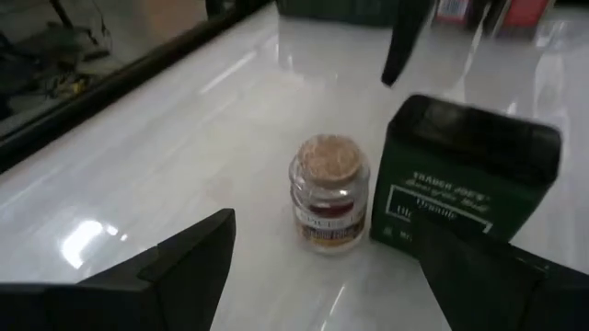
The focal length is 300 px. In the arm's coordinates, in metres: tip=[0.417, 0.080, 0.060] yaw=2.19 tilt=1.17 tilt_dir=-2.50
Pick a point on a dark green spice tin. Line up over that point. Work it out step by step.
Dark green spice tin: at (465, 175)
Where the gripper would land: (323, 298)
Error right in the image ~ 0.050 m
Error up in the image ~ 0.008 m
Image right, in the arm's axes = (cos(yaw), sin(yaw)) = (cos(2.19), sin(2.19)) = (-0.580, 0.814)
Image up, in the arm's axes = (-sin(yaw), cos(yaw)) = (-0.814, -0.580)
Move = error right * image right + error up * image up = 0.050 * (-0.580, 0.814) + 0.008 * (-0.814, -0.580) = (-0.036, 0.036) m
Goal = tip + move = (0.417, 0.080) + (-0.036, 0.036) = (0.381, 0.116) m
Length of the move = sqrt((-0.036)**2 + 0.036**2) = 0.051 m
Already lined up (within 0.02 m)? 0.051 >= 0.02, so no
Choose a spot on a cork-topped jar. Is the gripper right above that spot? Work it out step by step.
Cork-topped jar: at (329, 192)
Where the gripper would land: (323, 298)
Error right in the image ~ 0.004 m
Error up in the image ~ 0.023 m
Image right, in the arm's axes = (cos(yaw), sin(yaw)) = (cos(2.19), sin(2.19)) = (-0.580, 0.814)
Image up, in the arm's axes = (-sin(yaw), cos(yaw)) = (-0.814, -0.580)
Move = error right * image right + error up * image up = 0.004 * (-0.580, 0.814) + 0.023 * (-0.814, -0.580) = (-0.021, -0.010) m
Goal = tip + move = (0.417, 0.080) + (-0.021, -0.010) = (0.396, 0.070) m
Length of the move = sqrt((-0.021)**2 + (-0.010)**2) = 0.023 m
Lined up (within 0.02 m)? 0.023 >= 0.02, so no
